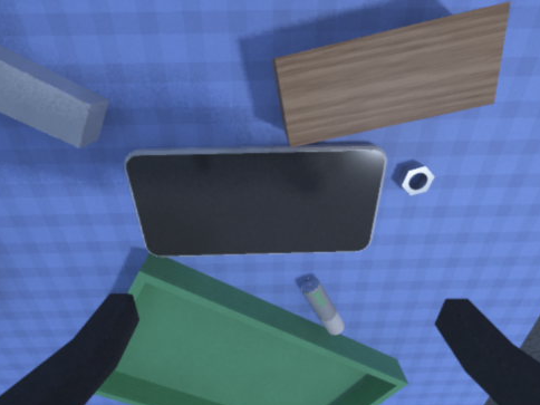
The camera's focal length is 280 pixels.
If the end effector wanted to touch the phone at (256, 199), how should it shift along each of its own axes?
left: 1.4 cm, up: 0.6 cm, forward: 8.0 cm

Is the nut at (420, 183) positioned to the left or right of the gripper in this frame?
right

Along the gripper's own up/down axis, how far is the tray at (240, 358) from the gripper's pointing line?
down: 15.0 cm

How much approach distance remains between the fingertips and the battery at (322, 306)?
around 7.5 cm

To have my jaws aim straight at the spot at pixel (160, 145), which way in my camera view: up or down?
up

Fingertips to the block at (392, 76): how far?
around 10.0 cm

